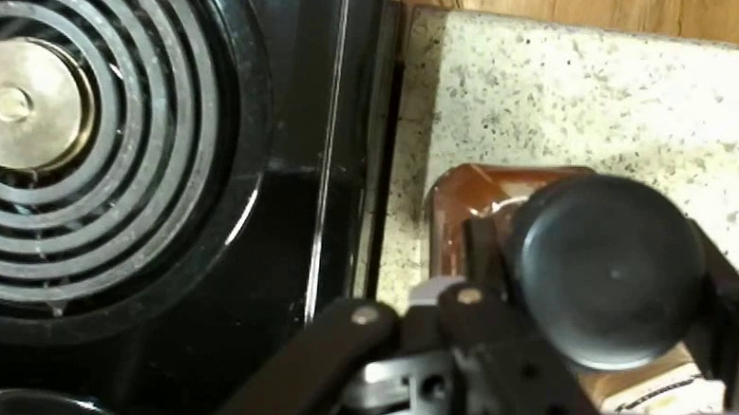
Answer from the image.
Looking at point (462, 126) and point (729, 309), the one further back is point (462, 126).
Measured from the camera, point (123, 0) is 335 mm away.
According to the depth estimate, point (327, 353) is 110 mm from the camera.
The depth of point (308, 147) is 334 mm.
